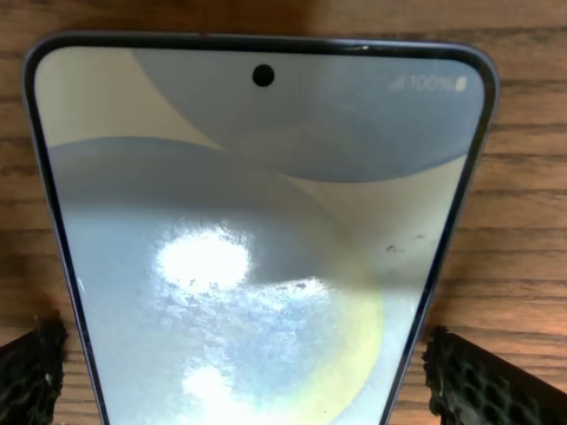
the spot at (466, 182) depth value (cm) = 7.3
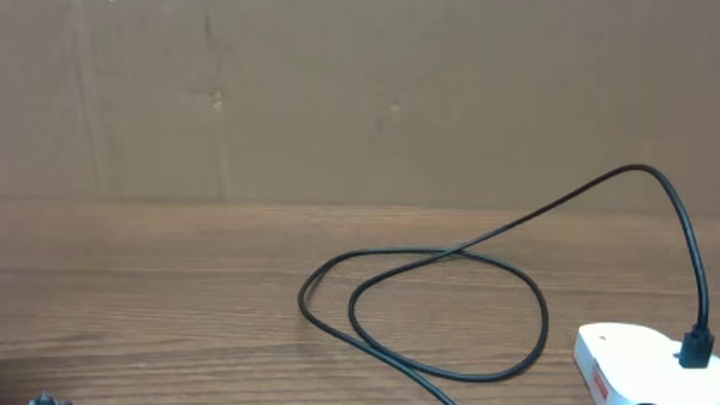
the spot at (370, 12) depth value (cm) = 56.9
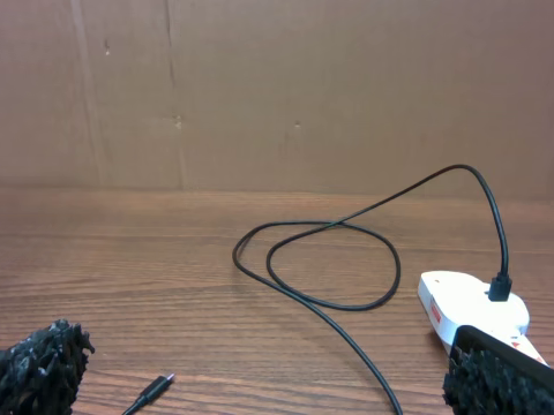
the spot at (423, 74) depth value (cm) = 55.7
